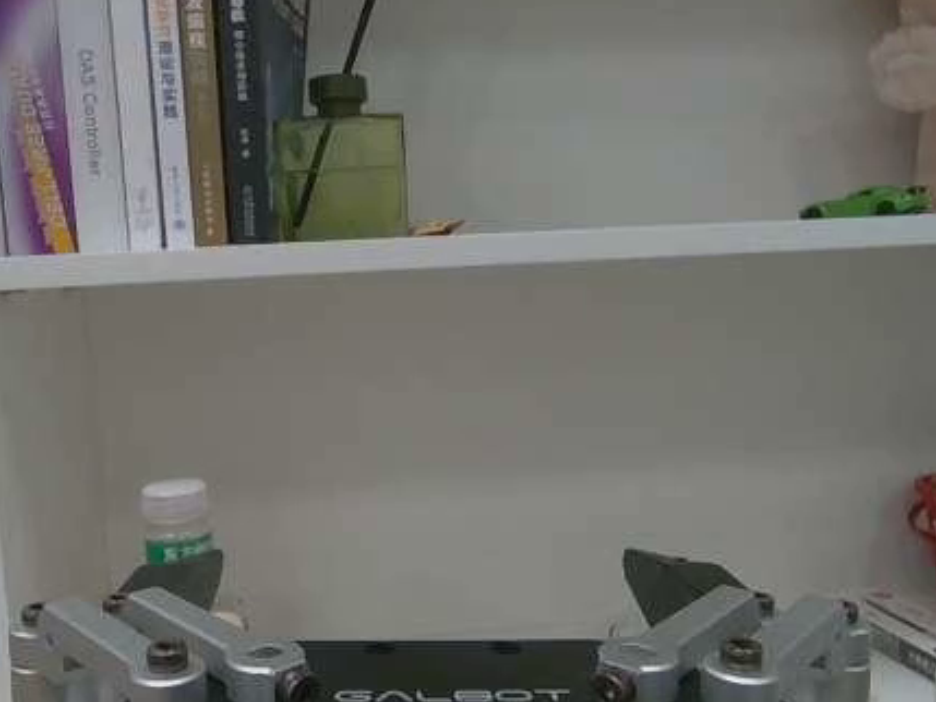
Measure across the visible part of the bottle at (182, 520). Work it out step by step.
True size ~ 3.9 cm
Opposite edges: (144, 524), (209, 518)
Apparent size = sqrt((209 - 144)**2 + (524 - 518)**2) = 65 px
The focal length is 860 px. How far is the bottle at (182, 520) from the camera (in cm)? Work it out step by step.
Distance = focal length * true size / apparent size = 860 * 3.9 / 65 = 51.6 cm
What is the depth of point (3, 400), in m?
0.508
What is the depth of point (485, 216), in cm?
73.7
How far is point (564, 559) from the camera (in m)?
0.778
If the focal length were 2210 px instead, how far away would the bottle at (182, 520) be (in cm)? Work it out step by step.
Distance = focal length * true size / apparent size = 2210 * 3.9 / 65 = 132.6 cm
